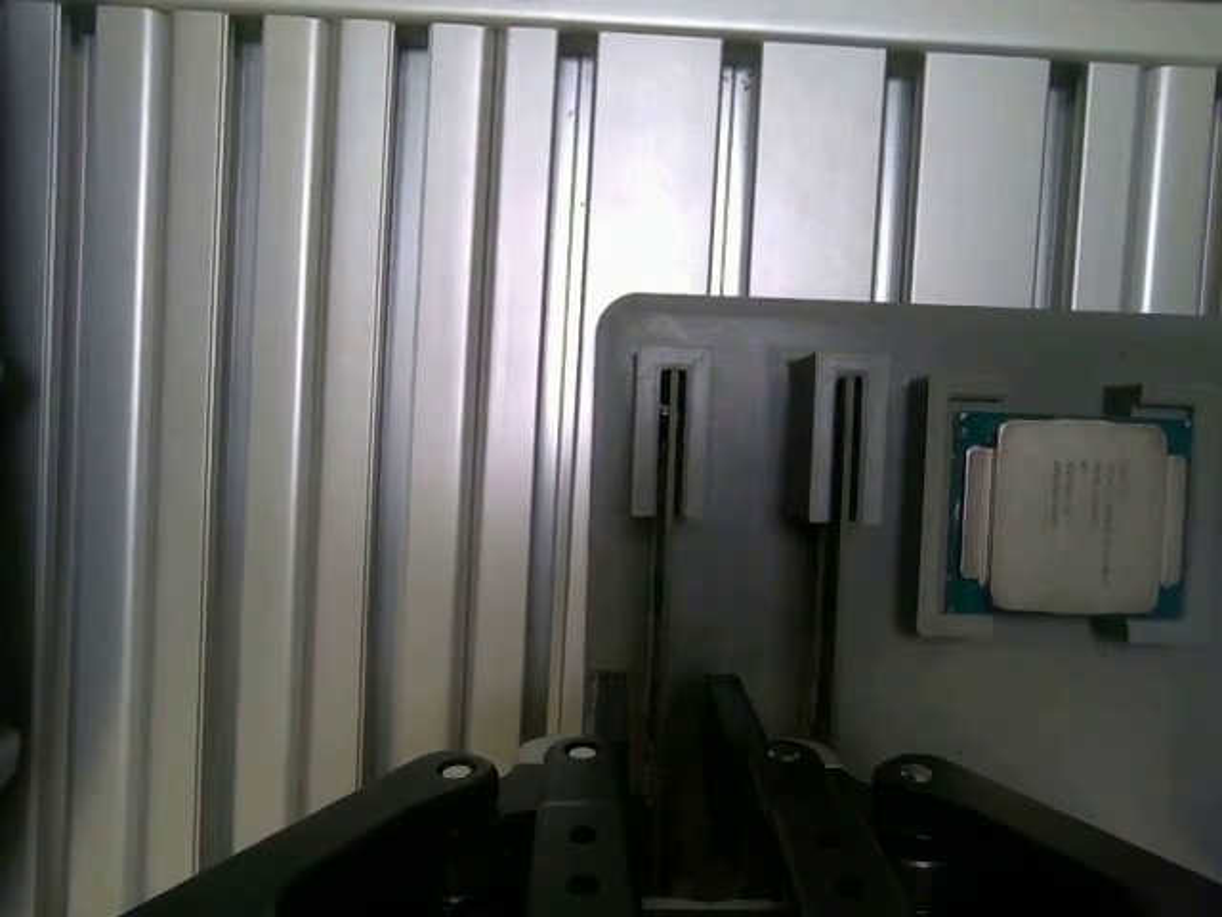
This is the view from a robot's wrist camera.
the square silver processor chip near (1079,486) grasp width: 4 centimeters
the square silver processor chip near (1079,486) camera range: 16 centimeters
